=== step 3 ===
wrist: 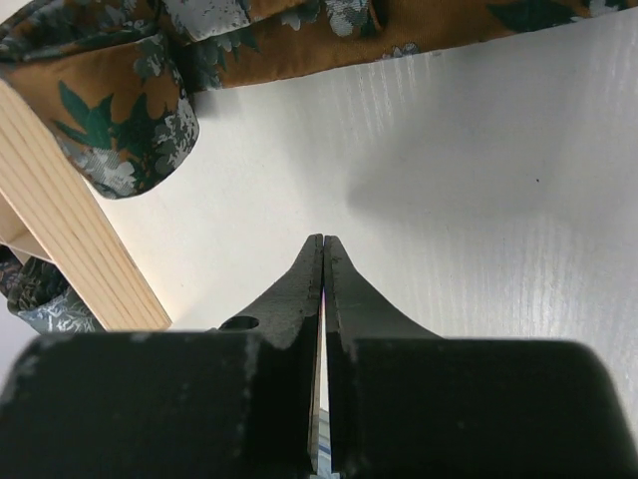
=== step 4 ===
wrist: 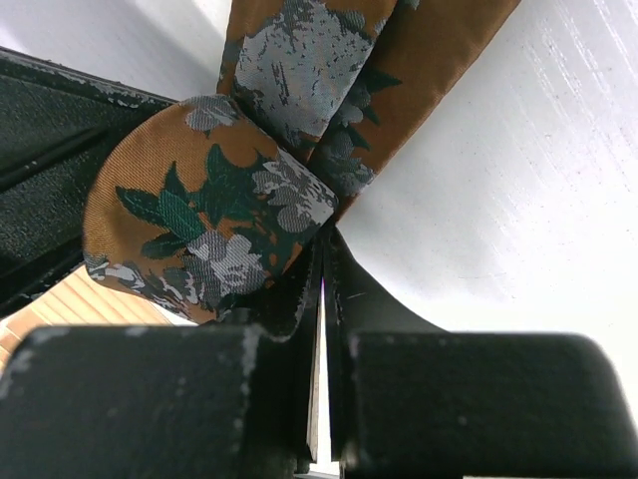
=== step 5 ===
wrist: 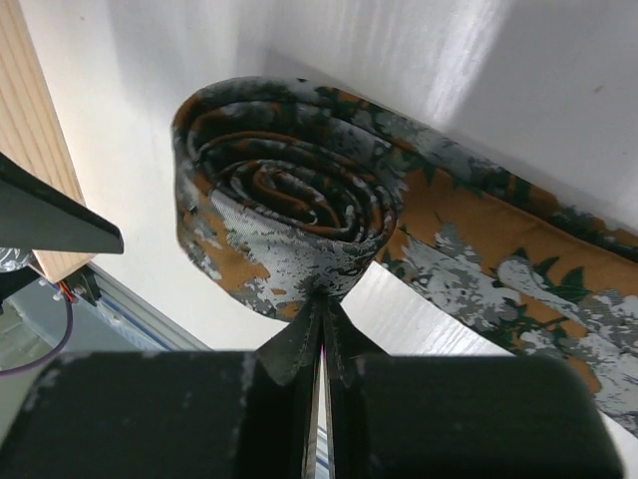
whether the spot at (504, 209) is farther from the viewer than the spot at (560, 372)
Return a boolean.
True

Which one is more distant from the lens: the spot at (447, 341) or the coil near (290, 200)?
The spot at (447, 341), it's more distant.

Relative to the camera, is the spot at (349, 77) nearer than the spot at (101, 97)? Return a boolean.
True

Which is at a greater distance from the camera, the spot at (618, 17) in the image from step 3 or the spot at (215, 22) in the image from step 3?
I think the spot at (215, 22) in the image from step 3.

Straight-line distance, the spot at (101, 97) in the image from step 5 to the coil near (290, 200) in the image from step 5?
That's roughly 182 mm.

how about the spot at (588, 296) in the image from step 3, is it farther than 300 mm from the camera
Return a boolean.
False

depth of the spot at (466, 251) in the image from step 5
Roughly 145 mm.

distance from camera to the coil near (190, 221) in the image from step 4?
Approximately 93 mm.

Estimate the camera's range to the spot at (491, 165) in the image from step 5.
130 mm or so.

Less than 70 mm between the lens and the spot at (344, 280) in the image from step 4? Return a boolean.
False

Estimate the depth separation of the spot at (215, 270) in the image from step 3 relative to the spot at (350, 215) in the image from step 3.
It's 77 mm farther away.

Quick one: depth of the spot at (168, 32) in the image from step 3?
Estimated at 144 mm.

